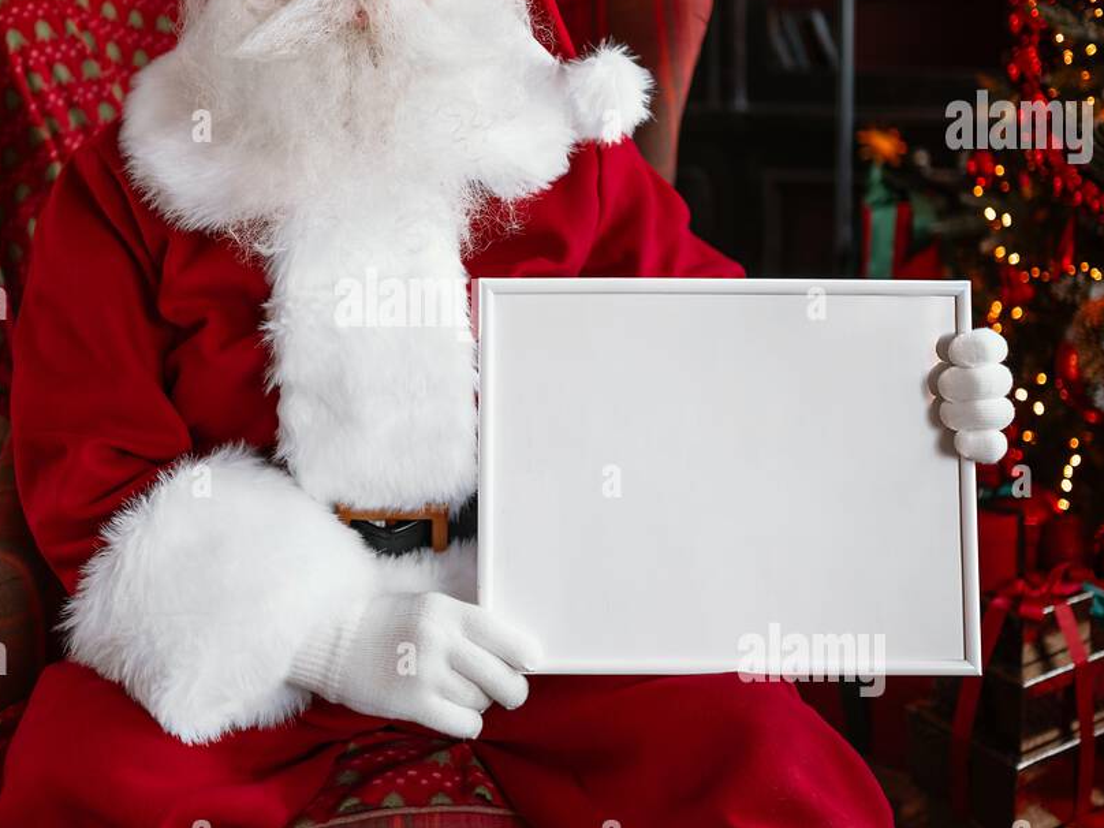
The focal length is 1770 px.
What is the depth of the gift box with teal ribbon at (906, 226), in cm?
320.1
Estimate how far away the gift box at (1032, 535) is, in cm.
258.0
